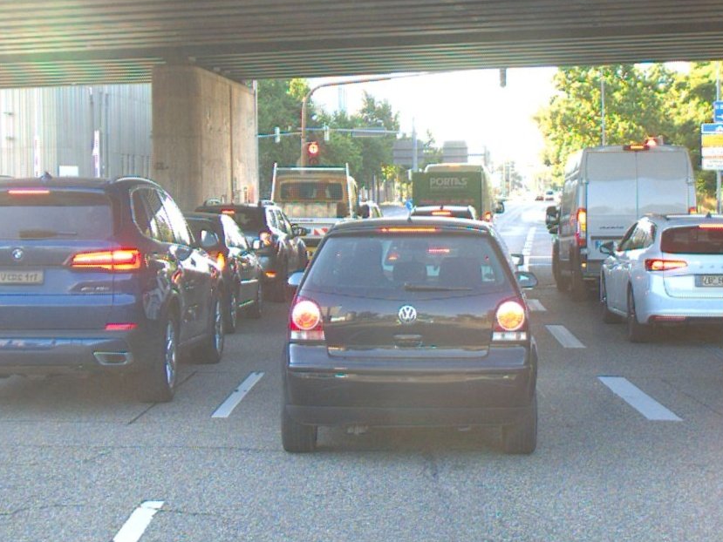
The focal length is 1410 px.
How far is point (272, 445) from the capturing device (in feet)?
30.5

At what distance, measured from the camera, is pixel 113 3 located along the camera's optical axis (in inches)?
989

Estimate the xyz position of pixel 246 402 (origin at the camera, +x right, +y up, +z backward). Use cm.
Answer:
(-92, -100, -1130)

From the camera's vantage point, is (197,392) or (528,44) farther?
(528,44)

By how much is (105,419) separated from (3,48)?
2358cm

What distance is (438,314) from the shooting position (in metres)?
8.53

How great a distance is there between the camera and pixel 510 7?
27112 millimetres

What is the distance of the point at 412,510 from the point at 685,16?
2371cm

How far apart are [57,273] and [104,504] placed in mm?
3432

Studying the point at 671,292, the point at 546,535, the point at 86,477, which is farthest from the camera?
the point at 671,292

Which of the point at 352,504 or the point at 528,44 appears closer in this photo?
the point at 352,504

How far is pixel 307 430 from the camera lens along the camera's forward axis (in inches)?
344

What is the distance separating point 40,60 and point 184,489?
97.8 ft

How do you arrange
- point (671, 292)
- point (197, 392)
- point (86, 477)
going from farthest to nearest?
point (671, 292)
point (197, 392)
point (86, 477)

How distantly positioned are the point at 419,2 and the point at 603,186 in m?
4.98

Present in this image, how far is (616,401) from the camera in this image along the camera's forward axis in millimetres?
11366

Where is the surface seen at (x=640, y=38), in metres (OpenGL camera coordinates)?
(6.59, 5.24, -33.10)

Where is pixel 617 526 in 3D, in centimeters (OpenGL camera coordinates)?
(127, -121, -704)

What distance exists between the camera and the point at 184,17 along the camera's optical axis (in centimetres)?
2765

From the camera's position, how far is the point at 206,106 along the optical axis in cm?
3530

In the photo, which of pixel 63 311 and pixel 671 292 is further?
pixel 671 292

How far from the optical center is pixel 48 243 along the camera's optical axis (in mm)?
10382

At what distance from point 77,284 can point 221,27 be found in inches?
781
